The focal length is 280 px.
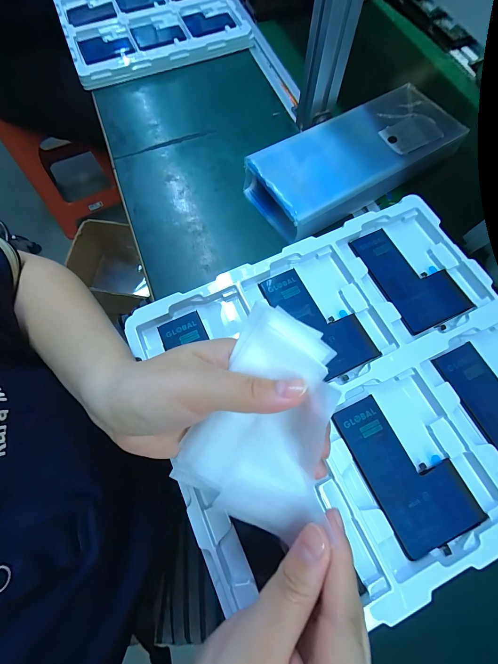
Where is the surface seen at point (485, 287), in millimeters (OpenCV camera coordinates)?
(219, -41, 255)

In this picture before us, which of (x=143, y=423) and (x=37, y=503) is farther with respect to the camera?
(x=37, y=503)

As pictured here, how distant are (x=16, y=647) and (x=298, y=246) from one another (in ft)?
1.053

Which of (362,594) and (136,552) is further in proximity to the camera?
(136,552)

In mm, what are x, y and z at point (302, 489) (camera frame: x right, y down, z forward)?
(28, 82, 144)

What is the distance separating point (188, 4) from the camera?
1.753ft

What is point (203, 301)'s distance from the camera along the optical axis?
25.9 cm

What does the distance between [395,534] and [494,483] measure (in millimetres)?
84

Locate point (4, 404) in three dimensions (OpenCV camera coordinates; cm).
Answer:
(-14.9, 4.4, 16.8)

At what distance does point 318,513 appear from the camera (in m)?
0.147

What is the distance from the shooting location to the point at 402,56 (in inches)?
28.17

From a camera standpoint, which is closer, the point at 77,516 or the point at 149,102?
the point at 77,516

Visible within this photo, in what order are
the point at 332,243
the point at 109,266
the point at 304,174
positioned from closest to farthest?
the point at 332,243, the point at 304,174, the point at 109,266

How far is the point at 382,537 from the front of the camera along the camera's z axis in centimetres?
19.6

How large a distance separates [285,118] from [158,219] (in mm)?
274

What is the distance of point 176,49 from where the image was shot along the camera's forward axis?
19.44 inches

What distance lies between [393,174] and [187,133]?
12.46 inches

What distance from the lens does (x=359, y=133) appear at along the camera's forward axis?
389 mm

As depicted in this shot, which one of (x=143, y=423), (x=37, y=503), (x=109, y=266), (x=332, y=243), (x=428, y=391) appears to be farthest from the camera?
(x=109, y=266)

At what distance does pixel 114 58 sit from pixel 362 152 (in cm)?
46.0

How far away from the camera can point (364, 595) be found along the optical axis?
18.6cm

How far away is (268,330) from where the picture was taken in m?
0.147

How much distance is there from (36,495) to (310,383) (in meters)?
0.183
